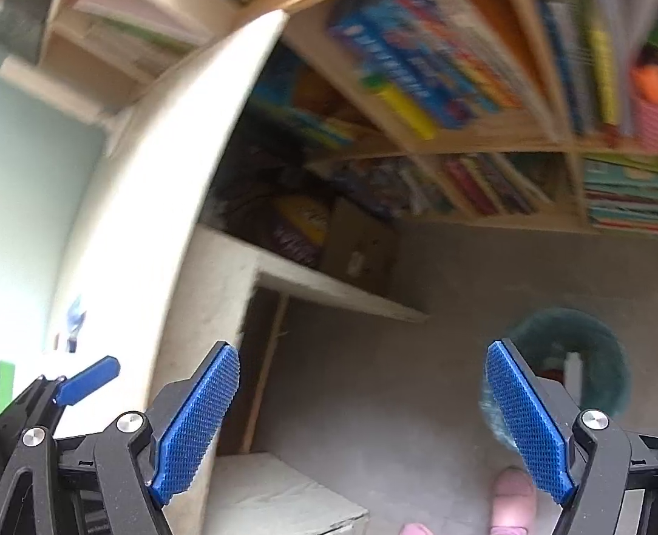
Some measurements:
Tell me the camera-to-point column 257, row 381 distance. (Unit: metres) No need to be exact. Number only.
1.16
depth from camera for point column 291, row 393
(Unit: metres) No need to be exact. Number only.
1.15
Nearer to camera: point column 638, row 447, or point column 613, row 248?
point column 638, row 447
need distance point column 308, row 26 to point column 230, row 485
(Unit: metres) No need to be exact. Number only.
1.02
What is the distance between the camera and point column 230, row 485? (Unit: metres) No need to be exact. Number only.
0.84
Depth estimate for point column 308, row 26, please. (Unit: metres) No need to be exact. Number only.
0.43
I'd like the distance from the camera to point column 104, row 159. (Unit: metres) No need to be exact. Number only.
0.71
